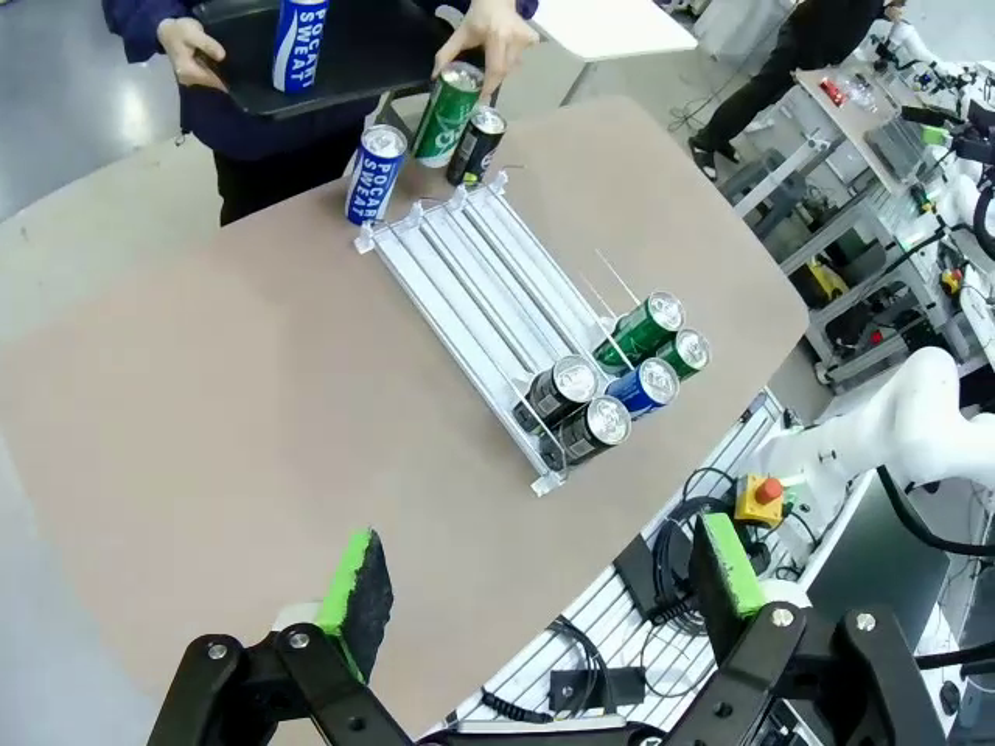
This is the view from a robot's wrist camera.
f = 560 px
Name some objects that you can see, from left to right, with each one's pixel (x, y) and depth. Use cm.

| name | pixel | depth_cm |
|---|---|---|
| blue soda can | [300, 22] | 50.0 |
| blue soda can | [381, 151] | 57.7 |
| black soda can | [471, 159] | 71.0 |
| white can rack | [487, 286] | 70.7 |
| black soda can | [572, 381] | 55.5 |
| white table | [593, 31] | 112.1 |
| black soda can | [603, 423] | 55.2 |
| blue soda can | [653, 384] | 57.3 |

